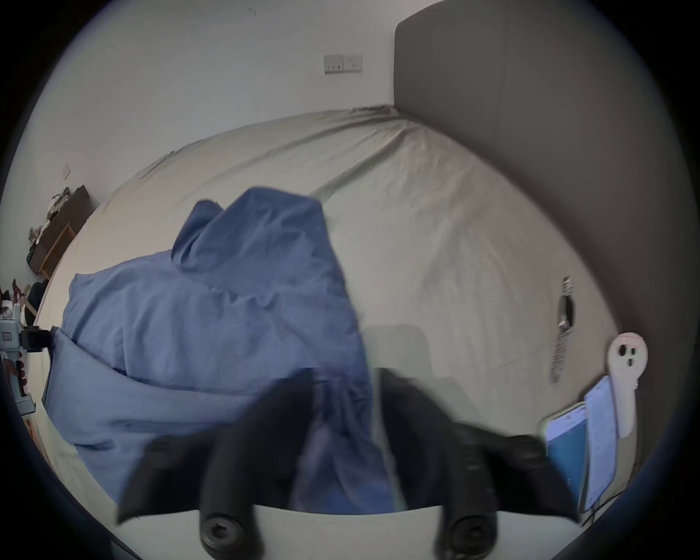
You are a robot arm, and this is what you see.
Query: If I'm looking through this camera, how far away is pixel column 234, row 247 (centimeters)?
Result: 18.7 cm
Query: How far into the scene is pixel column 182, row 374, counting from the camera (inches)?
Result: 4.9 in
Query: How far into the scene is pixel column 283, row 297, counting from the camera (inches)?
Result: 6.4 in
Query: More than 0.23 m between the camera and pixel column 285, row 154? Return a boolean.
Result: true
